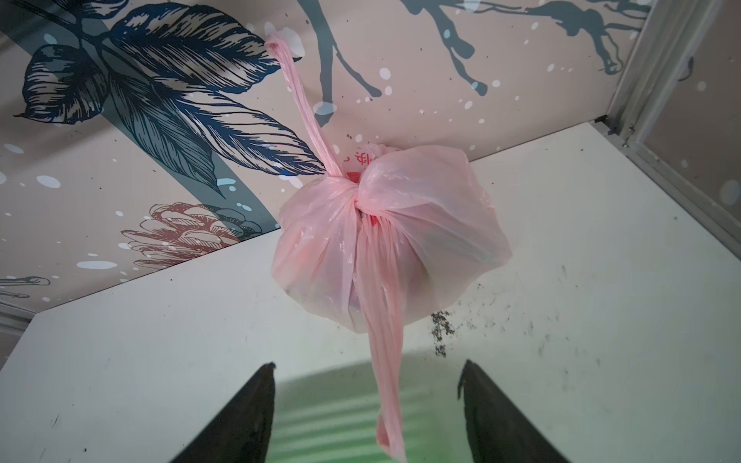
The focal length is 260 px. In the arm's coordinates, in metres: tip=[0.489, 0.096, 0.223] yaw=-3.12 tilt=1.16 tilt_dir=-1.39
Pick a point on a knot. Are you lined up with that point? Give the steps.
Knot: at (357, 201)
Going straight down, the gripper lands at: (437, 418)
Offset right in the picture ≈ -0.035 m
Offset up in the picture ≈ 0.157 m
Picture right, in the arm's axes = (cos(yaw), sin(yaw)) = (cos(-3.12), sin(-3.12)) = (-1.000, -0.022)
Picture up, in the arm's axes = (-sin(yaw), cos(yaw)) = (0.022, -1.000)
Move = offset right · picture right + offset up · picture up = -0.035 · (-1.000, -0.022) + 0.157 · (0.022, -1.000) = (0.038, -0.156) m
Target = tip + move = (0.489, 0.096) + (0.038, -0.156) = (0.527, -0.060) m
Length of the move = √(0.038² + (-0.156)²) = 0.161 m
Lined up (within 0.02 m)? 0.161 ≥ 0.02, so no
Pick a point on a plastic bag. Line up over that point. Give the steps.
Plastic bag: at (421, 240)
Going straight down, the gripper lands at: (437, 418)
Offset right in the picture ≈ 0.017 m (measured in the arm's xy plane; from this camera angle, the point appears left of the landing spot)
Offset up in the picture ≈ 0.129 m
Picture right, in the arm's axes = (cos(yaw), sin(yaw)) = (cos(-3.12), sin(-3.12)) = (-1.000, -0.022)
Picture up, in the arm's axes = (-sin(yaw), cos(yaw)) = (0.022, -1.000)
Move = offset right · picture right + offset up · picture up = 0.017 · (-1.000, -0.022) + 0.129 · (0.022, -1.000) = (-0.014, -0.129) m
Target = tip + move = (0.489, 0.096) + (-0.014, -0.129) = (0.475, -0.033) m
Length of the move = √((-0.014)² + (-0.129)²) = 0.130 m
Lined up to begin with (within 0.02 m)? 0.130 ≥ 0.02, so no
